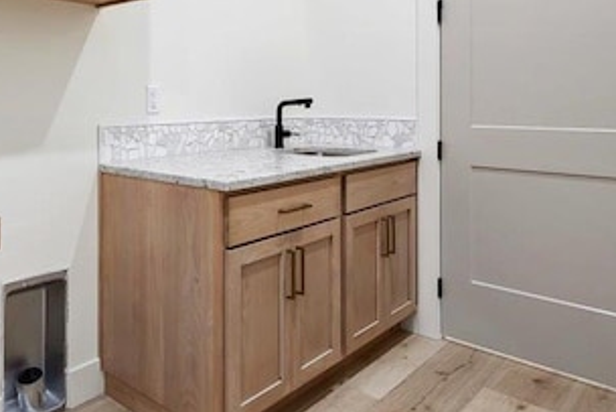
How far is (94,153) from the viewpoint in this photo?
1.97m

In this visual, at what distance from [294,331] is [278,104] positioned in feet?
4.05

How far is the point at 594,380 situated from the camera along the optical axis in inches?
100

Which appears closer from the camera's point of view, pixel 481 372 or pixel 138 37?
pixel 138 37

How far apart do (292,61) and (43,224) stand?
1.61 m

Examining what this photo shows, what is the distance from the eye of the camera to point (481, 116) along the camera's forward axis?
261 cm

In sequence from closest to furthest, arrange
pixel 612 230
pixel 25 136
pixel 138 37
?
pixel 25 136 < pixel 138 37 < pixel 612 230

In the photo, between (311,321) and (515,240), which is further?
(515,240)

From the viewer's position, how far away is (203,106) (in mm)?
2429

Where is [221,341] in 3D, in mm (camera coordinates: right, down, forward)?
(-269, 396, 1724)

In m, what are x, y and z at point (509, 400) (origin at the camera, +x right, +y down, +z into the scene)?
(0.69, 0.68, 2.38)

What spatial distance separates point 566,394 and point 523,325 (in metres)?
0.29

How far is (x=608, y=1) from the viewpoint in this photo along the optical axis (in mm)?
2314

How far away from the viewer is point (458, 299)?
2796mm

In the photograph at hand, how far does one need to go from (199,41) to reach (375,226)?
1074 millimetres

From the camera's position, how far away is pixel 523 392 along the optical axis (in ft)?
8.04

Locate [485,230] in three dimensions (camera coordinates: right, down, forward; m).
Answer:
(0.72, 0.08, 2.69)

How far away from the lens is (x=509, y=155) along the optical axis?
258 centimetres

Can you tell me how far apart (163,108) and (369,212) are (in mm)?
933

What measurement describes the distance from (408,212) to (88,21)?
163cm

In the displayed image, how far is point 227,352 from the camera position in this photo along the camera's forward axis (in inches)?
68.4

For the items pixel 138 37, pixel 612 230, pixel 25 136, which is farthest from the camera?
pixel 612 230

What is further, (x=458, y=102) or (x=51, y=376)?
(x=458, y=102)
